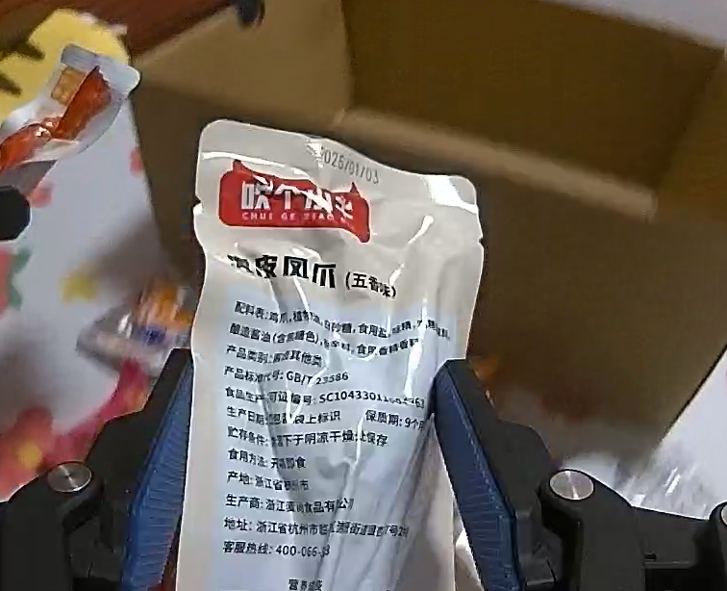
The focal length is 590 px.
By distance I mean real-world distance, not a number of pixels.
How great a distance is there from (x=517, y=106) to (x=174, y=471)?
0.395 m

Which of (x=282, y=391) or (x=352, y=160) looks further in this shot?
(x=352, y=160)

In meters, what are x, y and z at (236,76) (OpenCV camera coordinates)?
(-0.078, -0.133, 0.339)

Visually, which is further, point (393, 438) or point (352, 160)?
point (352, 160)

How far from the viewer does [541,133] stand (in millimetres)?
423

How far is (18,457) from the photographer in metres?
0.241

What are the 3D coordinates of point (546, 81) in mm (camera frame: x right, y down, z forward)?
(136, -151, 396)

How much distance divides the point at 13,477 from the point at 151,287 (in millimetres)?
136

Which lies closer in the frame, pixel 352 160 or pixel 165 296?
pixel 352 160

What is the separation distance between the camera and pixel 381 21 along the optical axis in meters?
0.421

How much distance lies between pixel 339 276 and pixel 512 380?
7.06 inches

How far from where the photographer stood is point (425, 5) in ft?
1.309

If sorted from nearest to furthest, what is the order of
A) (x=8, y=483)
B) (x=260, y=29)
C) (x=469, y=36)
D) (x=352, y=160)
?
(x=352, y=160), (x=8, y=483), (x=260, y=29), (x=469, y=36)

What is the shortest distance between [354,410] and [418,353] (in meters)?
0.020

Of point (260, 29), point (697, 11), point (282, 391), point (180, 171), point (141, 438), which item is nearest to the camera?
point (141, 438)

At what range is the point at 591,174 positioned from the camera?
0.422 metres

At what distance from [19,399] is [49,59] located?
0.589 metres

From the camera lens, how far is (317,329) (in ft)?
0.389

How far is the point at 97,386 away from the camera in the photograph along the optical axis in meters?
0.275

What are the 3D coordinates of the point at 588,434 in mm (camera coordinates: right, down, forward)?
(108, 69, 266)

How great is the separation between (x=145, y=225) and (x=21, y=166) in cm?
19.1

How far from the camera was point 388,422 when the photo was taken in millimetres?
115

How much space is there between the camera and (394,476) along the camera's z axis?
0.364 feet
